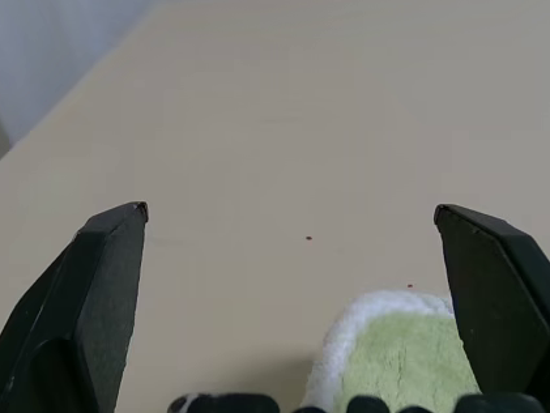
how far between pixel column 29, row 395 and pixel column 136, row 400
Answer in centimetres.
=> My estimate is 19.2cm.
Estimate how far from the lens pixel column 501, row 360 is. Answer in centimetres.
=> Pixel column 501, row 360 sits about 9.5cm away.
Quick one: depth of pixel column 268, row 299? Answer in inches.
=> 11.7in, roughly.
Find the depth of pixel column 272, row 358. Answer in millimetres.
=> I'd say 262mm.
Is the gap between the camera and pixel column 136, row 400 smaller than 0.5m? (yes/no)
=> yes
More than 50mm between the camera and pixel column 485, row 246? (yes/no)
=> yes
